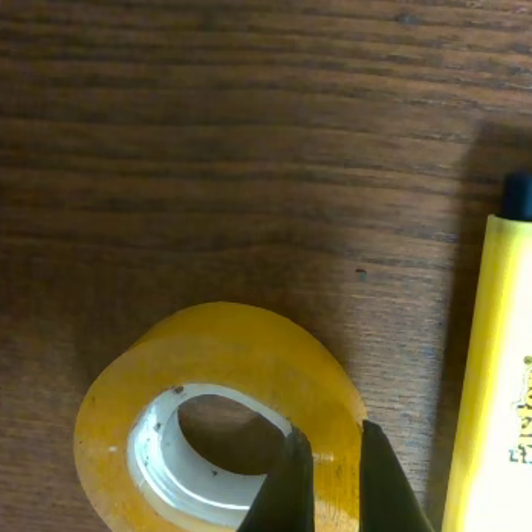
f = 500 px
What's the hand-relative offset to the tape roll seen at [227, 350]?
20mm to the left, then 21mm up, then 4mm forward.
